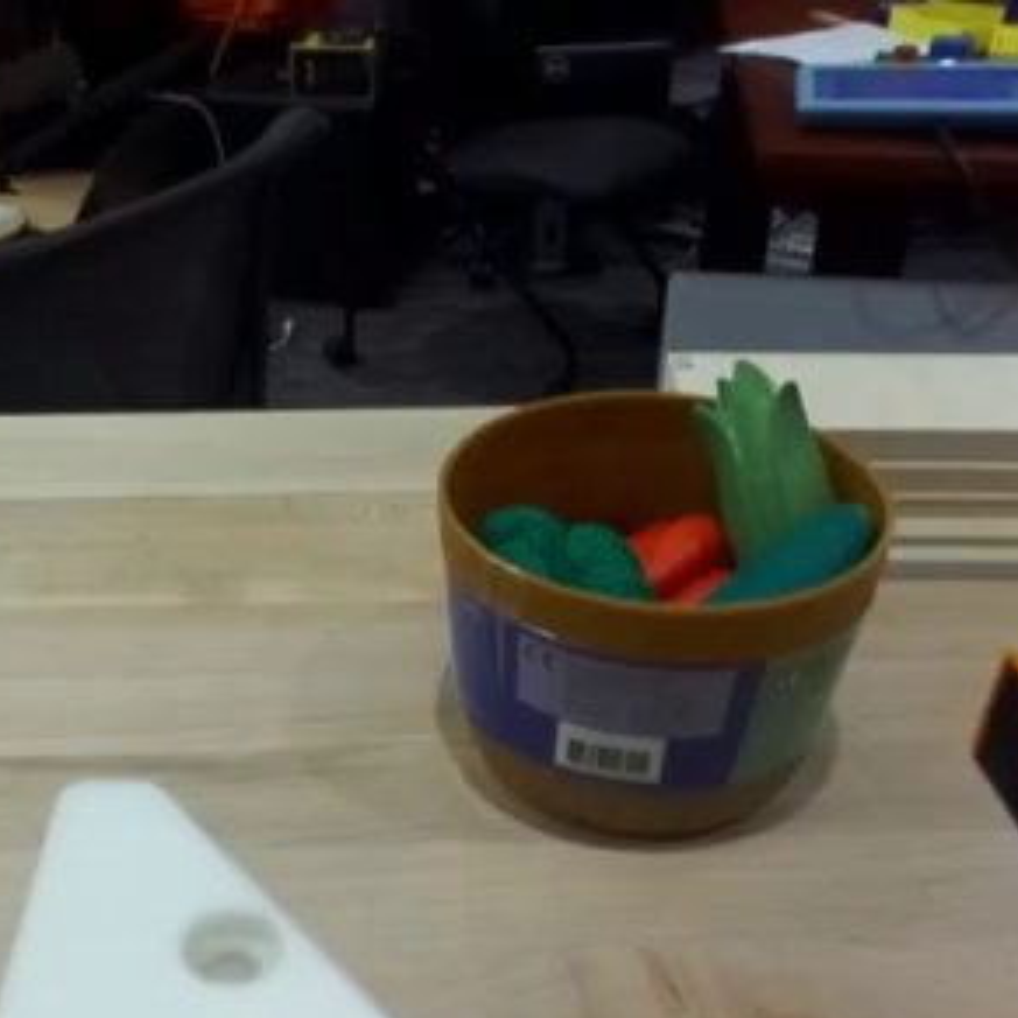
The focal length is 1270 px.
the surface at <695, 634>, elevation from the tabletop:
0.09m.
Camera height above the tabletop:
0.29m.
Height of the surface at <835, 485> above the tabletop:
0.09m.
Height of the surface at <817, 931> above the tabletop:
0.00m.
